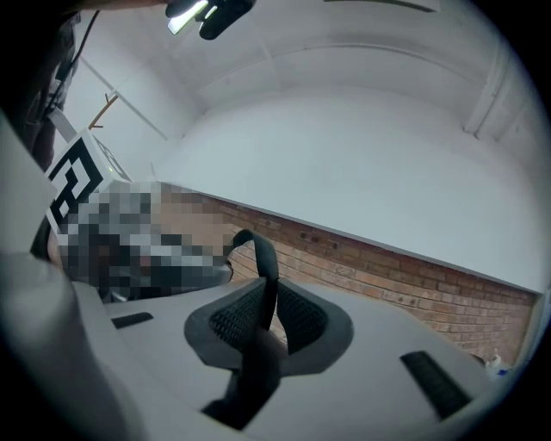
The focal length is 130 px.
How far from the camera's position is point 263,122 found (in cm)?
110.6

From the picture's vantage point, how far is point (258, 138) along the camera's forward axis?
103.8 centimetres

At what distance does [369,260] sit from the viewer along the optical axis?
588 millimetres

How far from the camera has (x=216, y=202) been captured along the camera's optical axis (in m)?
1.115

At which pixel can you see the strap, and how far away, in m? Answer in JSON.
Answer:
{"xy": [263, 257], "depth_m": 0.114}

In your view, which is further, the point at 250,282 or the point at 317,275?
the point at 317,275

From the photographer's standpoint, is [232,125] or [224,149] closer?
[224,149]

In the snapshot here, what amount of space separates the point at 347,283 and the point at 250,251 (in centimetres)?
61.1

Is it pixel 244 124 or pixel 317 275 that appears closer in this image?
pixel 317 275

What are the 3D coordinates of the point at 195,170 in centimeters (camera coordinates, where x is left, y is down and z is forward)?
(84.9, -50.0, 124.4)

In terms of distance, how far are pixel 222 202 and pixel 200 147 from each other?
0.929 metres

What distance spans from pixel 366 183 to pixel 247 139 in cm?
103.2

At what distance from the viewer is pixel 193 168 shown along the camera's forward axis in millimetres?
1270

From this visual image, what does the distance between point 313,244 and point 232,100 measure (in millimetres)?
2407

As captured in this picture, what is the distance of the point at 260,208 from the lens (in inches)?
31.93

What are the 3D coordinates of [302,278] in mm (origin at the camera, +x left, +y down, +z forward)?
(-160, 346, 677)

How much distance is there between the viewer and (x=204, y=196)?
3.980 ft

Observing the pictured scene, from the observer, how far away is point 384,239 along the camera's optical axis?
0.506 meters
